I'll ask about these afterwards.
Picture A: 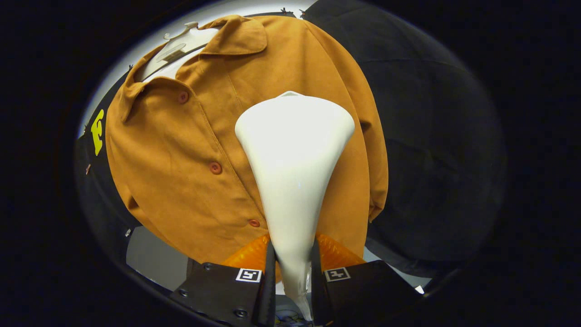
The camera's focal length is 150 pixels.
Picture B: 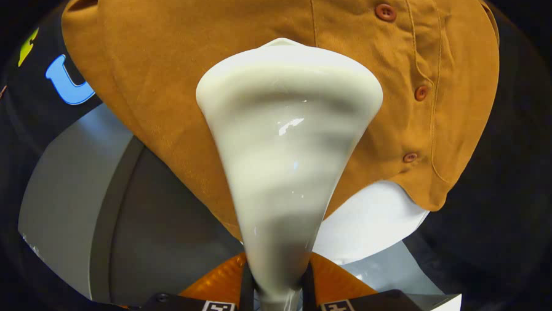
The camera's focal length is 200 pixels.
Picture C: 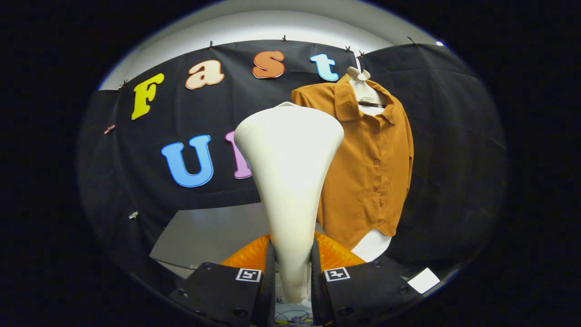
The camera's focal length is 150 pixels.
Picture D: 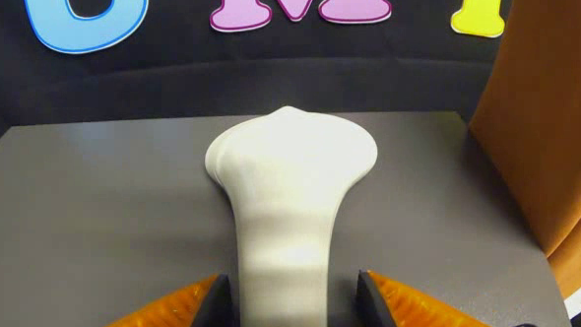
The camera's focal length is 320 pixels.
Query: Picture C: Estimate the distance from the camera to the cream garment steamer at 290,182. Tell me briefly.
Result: Depth: 98 mm.
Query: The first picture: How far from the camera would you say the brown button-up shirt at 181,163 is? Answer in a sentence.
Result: That's 143 mm.
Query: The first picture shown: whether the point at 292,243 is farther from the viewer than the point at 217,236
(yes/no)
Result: no
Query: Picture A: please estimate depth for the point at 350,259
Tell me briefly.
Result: Estimated at 81 mm.
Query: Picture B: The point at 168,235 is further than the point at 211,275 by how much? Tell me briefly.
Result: Roughly 54 mm.
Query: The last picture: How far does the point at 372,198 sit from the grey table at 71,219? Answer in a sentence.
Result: They're about 210 mm apart.
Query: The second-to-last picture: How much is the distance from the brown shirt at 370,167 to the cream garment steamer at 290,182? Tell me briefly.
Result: Around 352 mm.
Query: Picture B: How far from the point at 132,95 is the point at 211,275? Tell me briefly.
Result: Best guess: 149 mm.
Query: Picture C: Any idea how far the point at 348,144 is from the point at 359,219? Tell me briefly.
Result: 266 mm or so.
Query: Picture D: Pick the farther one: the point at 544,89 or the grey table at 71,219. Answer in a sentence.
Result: The grey table at 71,219 sits farther back.
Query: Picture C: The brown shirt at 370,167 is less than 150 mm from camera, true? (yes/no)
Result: no
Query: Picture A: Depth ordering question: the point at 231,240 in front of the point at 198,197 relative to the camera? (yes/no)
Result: no
